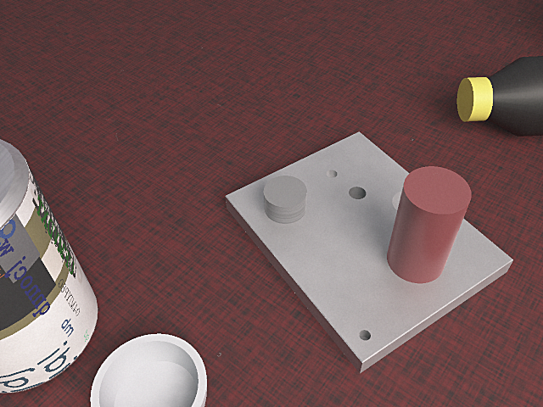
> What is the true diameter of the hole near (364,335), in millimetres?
~6 mm
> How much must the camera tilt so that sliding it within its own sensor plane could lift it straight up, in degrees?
~48 deg
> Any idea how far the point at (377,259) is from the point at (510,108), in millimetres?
~149 mm
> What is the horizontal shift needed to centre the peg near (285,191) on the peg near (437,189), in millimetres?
~83 mm
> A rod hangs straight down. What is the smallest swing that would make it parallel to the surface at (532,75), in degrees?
~55 deg
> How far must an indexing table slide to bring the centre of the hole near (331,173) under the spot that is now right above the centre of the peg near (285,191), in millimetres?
~42 mm
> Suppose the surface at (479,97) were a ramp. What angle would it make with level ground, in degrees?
~47 deg
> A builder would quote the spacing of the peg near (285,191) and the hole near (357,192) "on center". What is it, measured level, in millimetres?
~47 mm
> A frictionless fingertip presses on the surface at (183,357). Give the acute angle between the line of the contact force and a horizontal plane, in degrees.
~8 deg
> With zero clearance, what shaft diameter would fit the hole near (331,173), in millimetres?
~7 mm
